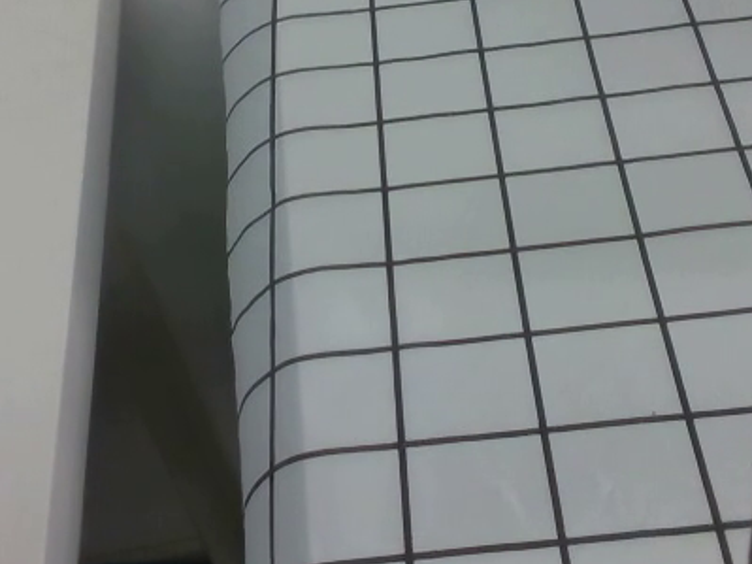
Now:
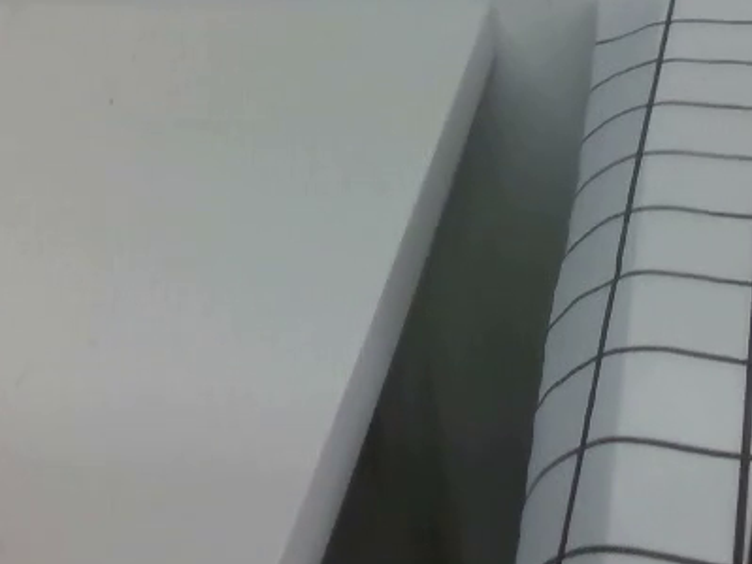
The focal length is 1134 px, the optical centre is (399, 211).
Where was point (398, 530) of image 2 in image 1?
[144, 396]
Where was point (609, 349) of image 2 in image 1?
[279, 277]
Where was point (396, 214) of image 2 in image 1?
[68, 181]
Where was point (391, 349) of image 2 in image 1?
[95, 309]
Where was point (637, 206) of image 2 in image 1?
[280, 131]
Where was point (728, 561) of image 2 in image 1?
[394, 441]
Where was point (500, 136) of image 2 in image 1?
[148, 41]
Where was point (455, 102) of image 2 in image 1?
[96, 46]
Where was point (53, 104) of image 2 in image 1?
out of view
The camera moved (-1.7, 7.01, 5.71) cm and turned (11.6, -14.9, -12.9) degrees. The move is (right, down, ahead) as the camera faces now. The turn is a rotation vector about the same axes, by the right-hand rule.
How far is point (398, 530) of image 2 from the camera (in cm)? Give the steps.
In image 1: (144, 396)
Lens distortion: small
Without the rotation = (144, 396) rotated by (-11.6, 14.9, 12.9) degrees = (375, 602)
Disparity in y = 602 - 530 = 72 px
Pixels from centre = 602 - 211 = 391 px
Depth = (focal length × move down - pixels from centre × move ahead) / disparity = (1134 × 7.01 - 391 × 5.71) / 72 = (7949.34 - 2232.61) / 72 = 5716.73 / 72 = 79.4 cm
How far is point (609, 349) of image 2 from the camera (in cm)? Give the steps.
In image 1: (279, 277)
Lens distortion: small
Without the rotation = (279, 277) rotated by (-11.6, 14.9, 12.9) degrees = (536, 518)
Disparity in y = 518 - 349 = 169 px
Pixels from centre = 518 - 211 = 307 px
Depth = (focal length × move down - pixels from centre × move ahead) / disparity = (1134 × 7.01 - 307 × 5.71) / 169 = (7949.34 - 1752.97) / 169 = 6196.37 / 169 = 36.7 cm
